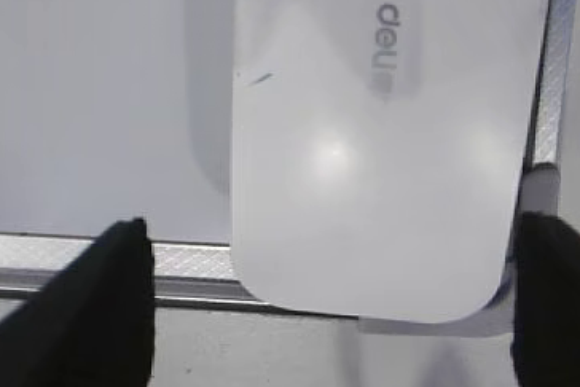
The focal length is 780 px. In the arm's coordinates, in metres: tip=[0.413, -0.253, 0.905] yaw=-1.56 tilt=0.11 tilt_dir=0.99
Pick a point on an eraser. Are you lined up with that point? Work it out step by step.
Eraser: at (397, 54)
Spot straight below the gripper: (343, 147)
Error right in the image ~ 0.010 m
Error up in the image ~ 0.020 m
Image right, in the arm's axes = (cos(yaw), sin(yaw)) = (cos(-1.56), sin(-1.56)) = (0.011, -1.000)
Image up, in the arm's axes = (-sin(yaw), cos(yaw)) = (1.000, 0.011)
Move = error right * image right + error up * image up = 0.010 * (0.011, -1.000) + 0.020 * (1.000, 0.011) = (0.020, -0.010) m
New position = tip + move = (0.413, -0.253) + (0.020, -0.010) = (0.433, -0.263) m
Length of the move = sqrt(0.020**2 + (-0.010)**2) = 0.022 m
Lined up (within 0.02 m)? 0.022 >= 0.02, so no
